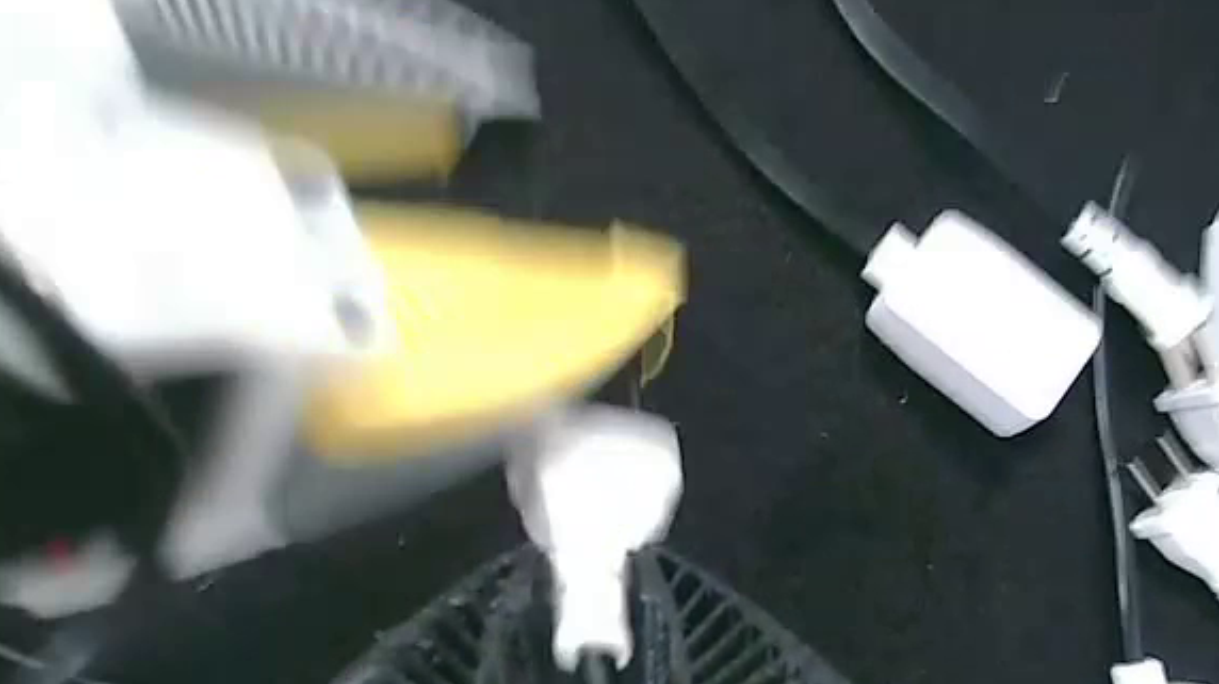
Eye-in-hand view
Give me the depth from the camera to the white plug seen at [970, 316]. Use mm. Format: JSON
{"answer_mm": 230}
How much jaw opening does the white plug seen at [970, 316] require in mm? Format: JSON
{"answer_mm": 37}
